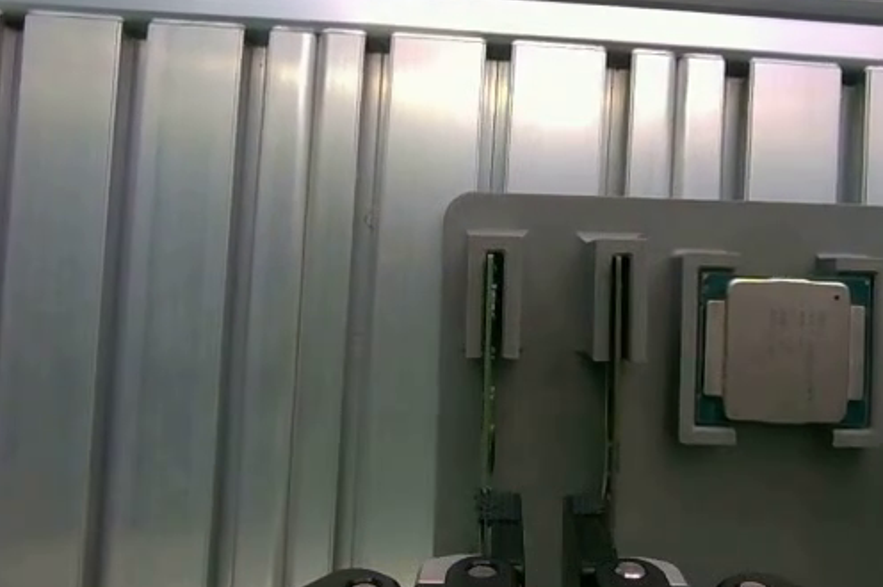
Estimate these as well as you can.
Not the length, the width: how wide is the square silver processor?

38 millimeters

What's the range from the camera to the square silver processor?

209 millimeters

